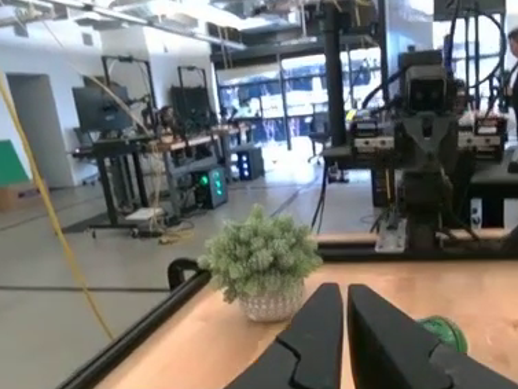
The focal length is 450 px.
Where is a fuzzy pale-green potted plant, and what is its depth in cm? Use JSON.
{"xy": [261, 259], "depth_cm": 53.7}
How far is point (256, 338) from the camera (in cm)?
56.2
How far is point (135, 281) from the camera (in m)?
3.169
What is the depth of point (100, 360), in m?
0.518
